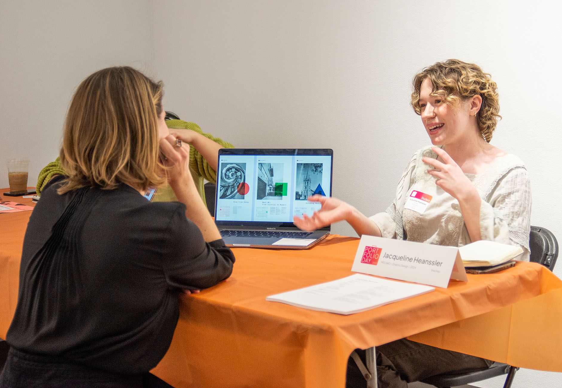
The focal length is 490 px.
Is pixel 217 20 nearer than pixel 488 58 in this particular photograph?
No

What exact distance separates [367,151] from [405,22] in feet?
2.14

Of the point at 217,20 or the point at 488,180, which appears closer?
the point at 488,180

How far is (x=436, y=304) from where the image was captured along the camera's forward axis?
1004 millimetres

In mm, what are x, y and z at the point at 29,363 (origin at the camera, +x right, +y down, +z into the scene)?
(-471, 317, 926)

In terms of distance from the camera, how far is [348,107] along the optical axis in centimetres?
261

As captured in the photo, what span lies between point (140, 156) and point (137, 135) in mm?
44

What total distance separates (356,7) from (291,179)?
3.99ft

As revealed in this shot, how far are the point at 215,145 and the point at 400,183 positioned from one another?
0.78 meters

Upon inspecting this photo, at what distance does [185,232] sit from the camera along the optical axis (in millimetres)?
944

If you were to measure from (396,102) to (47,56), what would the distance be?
2179 mm

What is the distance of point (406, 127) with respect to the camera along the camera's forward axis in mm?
2401

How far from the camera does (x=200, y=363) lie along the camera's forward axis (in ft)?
3.43

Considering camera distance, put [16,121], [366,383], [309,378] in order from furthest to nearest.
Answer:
[16,121]
[366,383]
[309,378]

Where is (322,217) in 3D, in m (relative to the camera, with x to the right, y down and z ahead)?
(0.13, 0.07, 1.48)

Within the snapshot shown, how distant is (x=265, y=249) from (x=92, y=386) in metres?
0.71

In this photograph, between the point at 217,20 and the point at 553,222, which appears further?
the point at 217,20

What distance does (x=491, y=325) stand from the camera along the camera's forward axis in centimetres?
127

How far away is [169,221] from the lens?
0.92m

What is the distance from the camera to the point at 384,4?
243 cm

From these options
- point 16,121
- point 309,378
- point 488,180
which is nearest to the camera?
point 309,378

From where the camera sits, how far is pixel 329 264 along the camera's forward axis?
1.32m

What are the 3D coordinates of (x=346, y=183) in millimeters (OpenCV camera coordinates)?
(357, -57, 2679)
